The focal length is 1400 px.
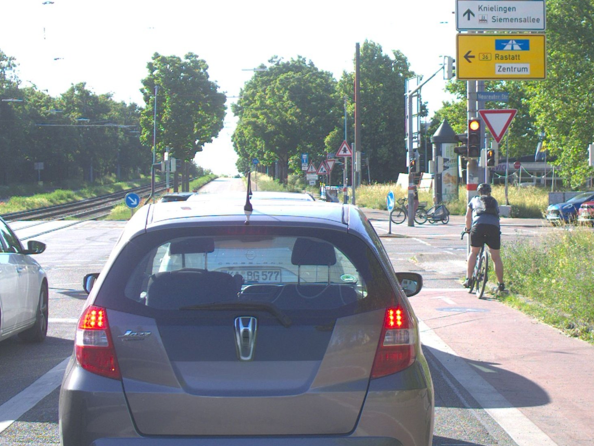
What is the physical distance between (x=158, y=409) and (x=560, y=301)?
42.3 feet

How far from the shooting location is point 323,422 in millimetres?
5852

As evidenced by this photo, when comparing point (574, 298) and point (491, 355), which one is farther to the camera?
point (574, 298)

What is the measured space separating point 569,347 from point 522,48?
1636 centimetres

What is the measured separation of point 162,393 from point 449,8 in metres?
25.0

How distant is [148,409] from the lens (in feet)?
19.2

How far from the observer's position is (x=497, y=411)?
10.2 m

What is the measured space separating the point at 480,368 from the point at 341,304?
5.70 meters

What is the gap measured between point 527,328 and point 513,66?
14.4m

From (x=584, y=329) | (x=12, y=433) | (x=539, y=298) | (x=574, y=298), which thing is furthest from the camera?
(x=539, y=298)

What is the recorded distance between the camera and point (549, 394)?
1108 cm

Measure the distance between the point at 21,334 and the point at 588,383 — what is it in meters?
5.16

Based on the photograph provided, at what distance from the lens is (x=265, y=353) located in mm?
5963

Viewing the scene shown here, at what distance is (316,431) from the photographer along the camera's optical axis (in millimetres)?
5851

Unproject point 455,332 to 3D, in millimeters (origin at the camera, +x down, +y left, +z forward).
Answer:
(1237, -1798, 15867)

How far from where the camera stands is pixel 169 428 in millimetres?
5831

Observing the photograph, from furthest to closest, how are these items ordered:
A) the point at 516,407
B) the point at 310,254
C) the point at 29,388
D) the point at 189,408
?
the point at 29,388 > the point at 516,407 > the point at 310,254 > the point at 189,408

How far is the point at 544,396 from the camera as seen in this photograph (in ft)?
36.1

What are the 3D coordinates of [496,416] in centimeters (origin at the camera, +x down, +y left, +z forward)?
(137, -143, 999)

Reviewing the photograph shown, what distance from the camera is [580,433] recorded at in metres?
9.17

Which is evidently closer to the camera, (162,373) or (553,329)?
(162,373)

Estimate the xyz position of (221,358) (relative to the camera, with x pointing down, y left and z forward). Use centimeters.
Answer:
(56, 32, 589)

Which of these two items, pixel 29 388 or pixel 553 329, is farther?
pixel 553 329
